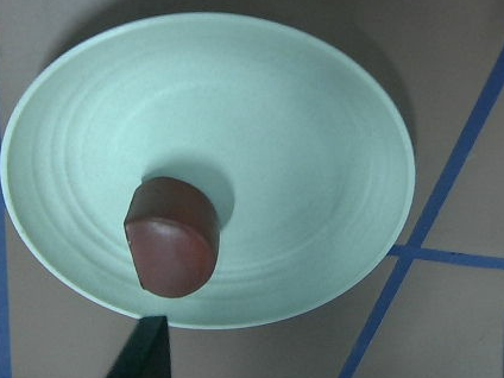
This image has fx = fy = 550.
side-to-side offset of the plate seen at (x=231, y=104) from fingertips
Left: 1.6 in.
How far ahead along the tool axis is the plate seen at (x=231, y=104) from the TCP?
Around 4.4 in.
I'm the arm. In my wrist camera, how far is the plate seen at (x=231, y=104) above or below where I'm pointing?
Up: 2.3 in.
